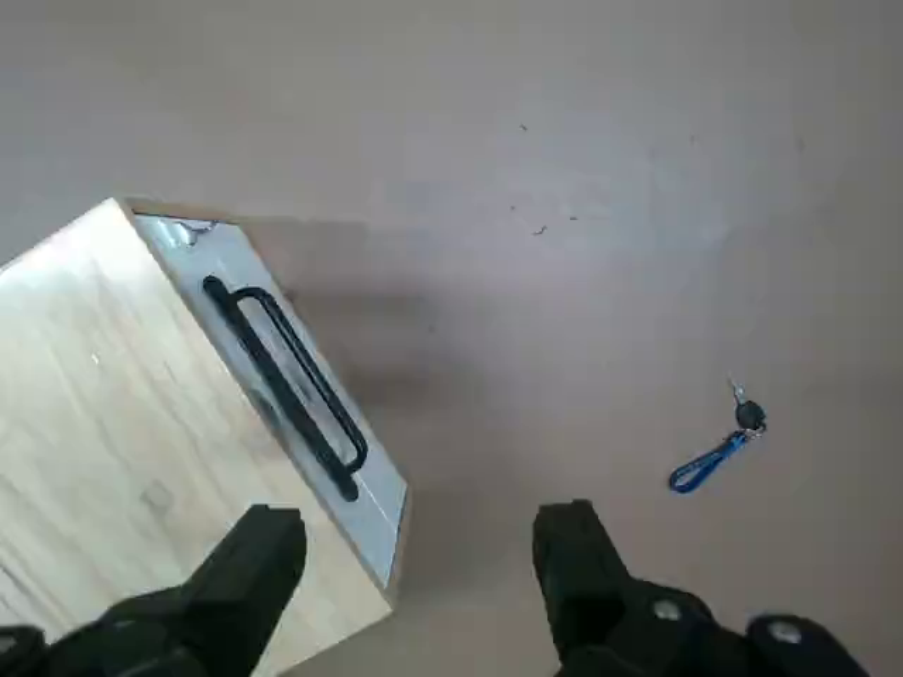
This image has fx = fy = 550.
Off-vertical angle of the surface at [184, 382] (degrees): 89 degrees
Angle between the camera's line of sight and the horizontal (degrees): 81 degrees
